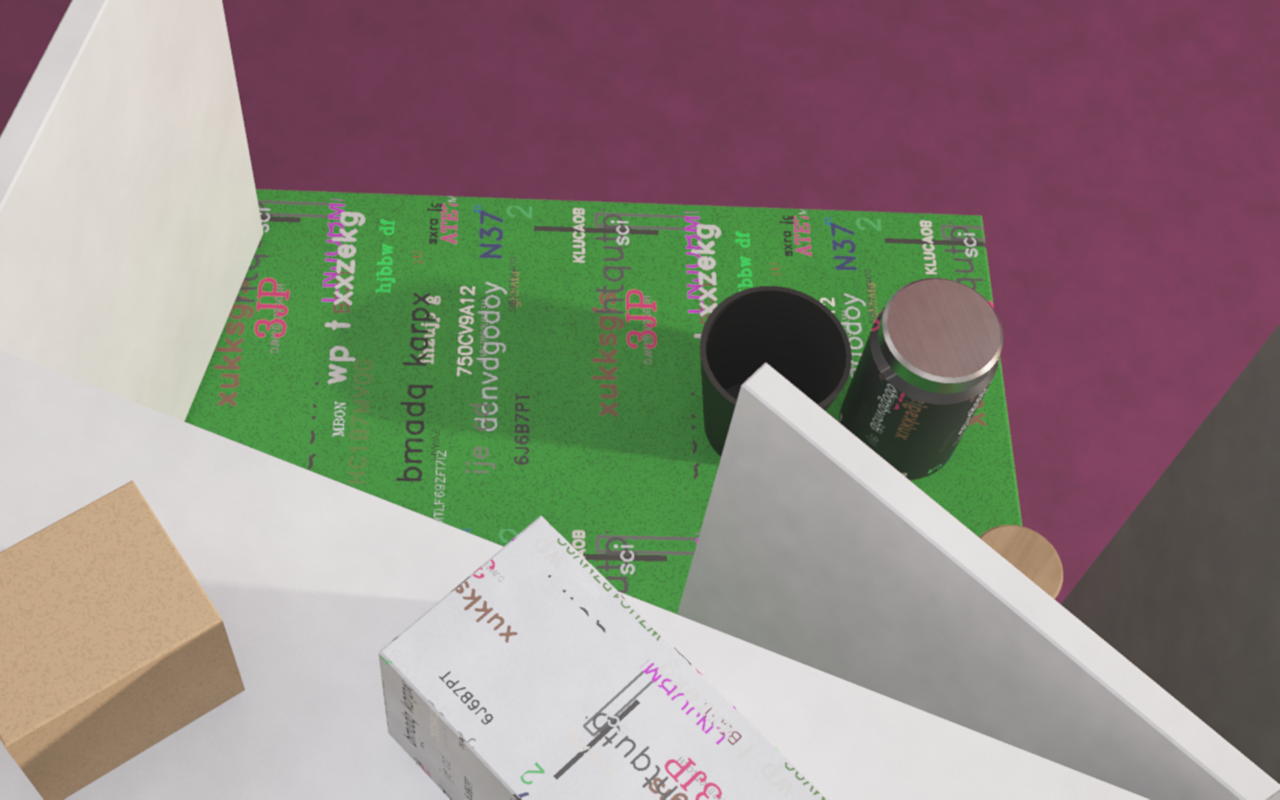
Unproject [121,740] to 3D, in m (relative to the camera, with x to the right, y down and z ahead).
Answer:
(-0.164, 0.108, 0.561)

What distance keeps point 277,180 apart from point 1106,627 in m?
1.02

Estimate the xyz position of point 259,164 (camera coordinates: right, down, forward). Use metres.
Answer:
(-0.427, -0.264, 1.989)

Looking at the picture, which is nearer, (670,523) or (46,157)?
(46,157)

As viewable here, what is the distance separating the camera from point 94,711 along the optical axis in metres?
0.53

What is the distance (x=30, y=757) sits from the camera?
1.733 ft

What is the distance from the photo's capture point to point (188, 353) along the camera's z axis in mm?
958

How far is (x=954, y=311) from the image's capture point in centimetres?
92.4

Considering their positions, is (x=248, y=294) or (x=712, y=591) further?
(x=248, y=294)

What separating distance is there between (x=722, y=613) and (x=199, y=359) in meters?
0.34

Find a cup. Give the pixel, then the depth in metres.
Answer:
[774,340], 0.991 metres

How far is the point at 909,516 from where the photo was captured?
0.65m

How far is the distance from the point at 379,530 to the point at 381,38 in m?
1.55

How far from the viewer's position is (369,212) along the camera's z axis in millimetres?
1061

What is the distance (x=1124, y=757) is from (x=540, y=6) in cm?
163.5

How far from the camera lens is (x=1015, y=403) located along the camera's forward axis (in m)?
1.93

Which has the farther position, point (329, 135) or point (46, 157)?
point (329, 135)

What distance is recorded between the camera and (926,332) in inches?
36.08
